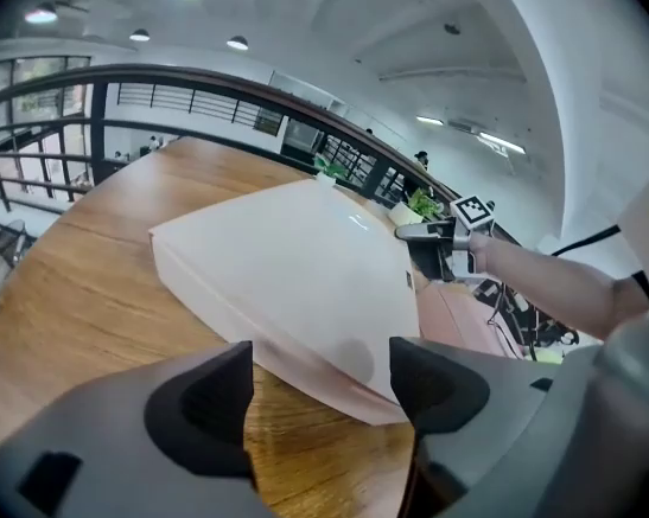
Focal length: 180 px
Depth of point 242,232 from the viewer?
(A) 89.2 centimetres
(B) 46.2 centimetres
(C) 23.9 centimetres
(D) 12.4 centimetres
D
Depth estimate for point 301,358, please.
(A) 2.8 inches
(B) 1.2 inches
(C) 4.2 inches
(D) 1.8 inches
C
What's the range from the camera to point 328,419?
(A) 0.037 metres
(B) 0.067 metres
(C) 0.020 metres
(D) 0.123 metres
D
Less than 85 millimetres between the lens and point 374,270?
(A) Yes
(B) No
B
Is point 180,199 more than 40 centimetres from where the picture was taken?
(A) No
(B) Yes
A
